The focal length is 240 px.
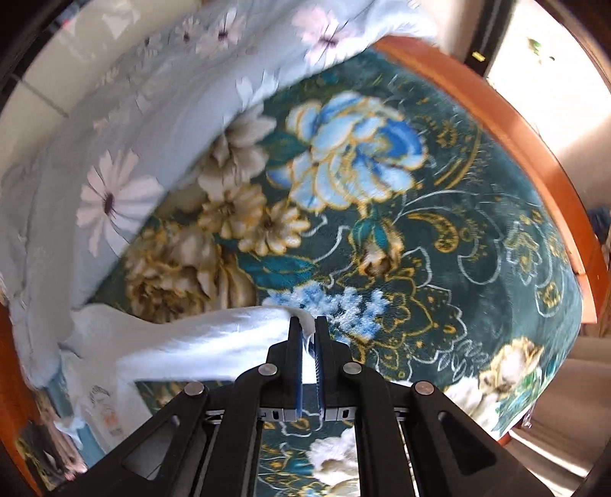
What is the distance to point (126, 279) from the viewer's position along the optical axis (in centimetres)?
28.7

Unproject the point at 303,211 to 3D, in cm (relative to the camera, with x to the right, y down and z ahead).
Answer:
(0.0, -5.8, 27.0)

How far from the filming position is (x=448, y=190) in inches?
10.13

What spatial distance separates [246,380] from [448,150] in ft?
1.190

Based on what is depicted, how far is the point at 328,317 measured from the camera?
0.252 m

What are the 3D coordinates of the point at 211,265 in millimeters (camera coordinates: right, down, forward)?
(-113, 5, 273)

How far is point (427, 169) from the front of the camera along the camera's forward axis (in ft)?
0.864

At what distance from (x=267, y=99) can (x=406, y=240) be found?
0.282 m

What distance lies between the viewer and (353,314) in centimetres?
24.9

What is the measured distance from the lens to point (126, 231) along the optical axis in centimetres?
26.7

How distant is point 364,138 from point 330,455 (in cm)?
41.0

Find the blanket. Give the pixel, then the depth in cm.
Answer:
(438, 237), 25.1 cm

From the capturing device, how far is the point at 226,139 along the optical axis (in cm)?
29.1

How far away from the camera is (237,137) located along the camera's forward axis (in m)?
0.291

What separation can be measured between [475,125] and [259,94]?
1.172 feet
